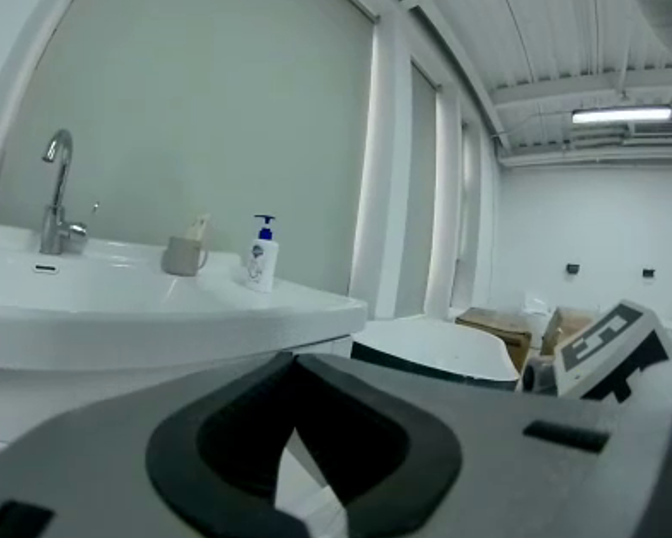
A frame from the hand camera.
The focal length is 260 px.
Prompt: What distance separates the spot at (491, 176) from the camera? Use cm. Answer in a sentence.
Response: That's 318.9 cm.

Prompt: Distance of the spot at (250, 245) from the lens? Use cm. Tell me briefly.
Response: Roughly 96.5 cm from the viewpoint.

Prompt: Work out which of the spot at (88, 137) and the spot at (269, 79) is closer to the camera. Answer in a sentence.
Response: That's the spot at (88, 137).

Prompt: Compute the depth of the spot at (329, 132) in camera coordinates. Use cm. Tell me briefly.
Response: Roughly 119.7 cm.

